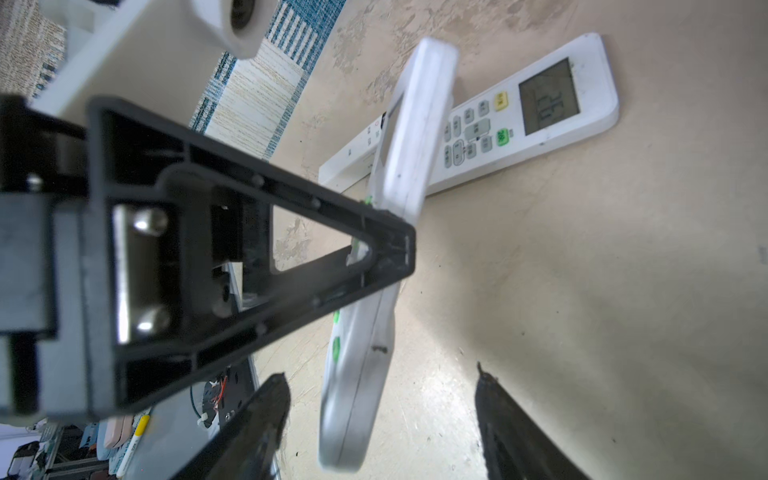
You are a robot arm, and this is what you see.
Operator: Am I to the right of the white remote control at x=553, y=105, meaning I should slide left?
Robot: Nope
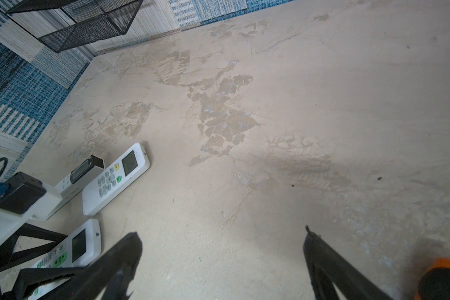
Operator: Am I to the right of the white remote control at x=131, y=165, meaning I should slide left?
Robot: Yep
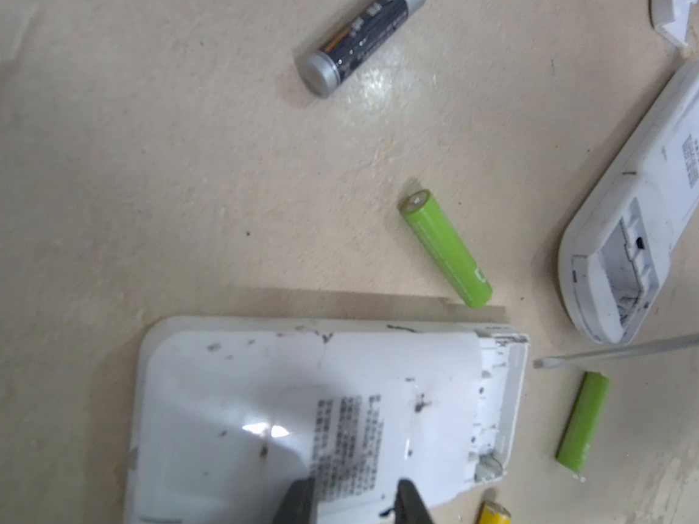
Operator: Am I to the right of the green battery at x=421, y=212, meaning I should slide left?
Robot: Nope
